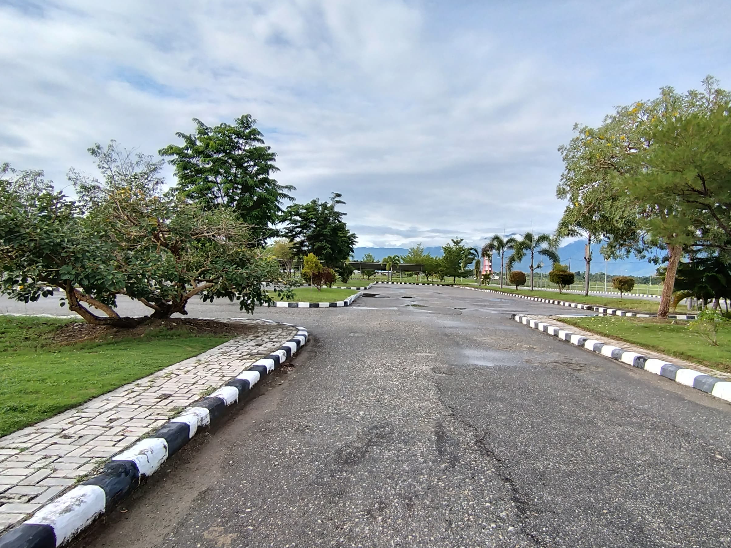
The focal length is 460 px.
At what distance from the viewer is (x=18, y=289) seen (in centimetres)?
780

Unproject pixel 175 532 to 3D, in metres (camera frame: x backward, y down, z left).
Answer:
(-2.37, 1.29, 0.94)

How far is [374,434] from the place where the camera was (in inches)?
140

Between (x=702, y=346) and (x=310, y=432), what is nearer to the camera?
(x=310, y=432)

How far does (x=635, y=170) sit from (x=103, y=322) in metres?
12.1

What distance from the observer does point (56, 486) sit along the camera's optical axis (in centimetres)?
263

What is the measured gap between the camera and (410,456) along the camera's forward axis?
123 inches

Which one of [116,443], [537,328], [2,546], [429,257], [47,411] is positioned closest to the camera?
[2,546]

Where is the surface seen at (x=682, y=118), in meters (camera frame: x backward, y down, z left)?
(-8.90, -3.21, -6.54)

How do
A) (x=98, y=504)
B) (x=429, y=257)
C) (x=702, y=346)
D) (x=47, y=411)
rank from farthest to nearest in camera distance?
(x=429, y=257) > (x=702, y=346) > (x=47, y=411) > (x=98, y=504)

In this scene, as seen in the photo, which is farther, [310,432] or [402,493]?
[310,432]

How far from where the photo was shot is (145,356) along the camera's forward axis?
6092 mm

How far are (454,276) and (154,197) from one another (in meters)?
52.2

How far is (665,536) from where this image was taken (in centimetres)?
215

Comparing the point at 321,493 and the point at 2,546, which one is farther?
the point at 321,493

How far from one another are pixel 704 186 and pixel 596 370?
511 centimetres

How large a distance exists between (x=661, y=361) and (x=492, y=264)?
48.6 meters

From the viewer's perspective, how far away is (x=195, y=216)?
880cm

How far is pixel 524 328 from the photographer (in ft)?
35.5

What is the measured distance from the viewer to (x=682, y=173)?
827 centimetres

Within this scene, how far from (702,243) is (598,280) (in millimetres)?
49087

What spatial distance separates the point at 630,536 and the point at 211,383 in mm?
3923

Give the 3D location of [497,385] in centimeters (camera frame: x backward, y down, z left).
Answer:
(-500, 126, -149)
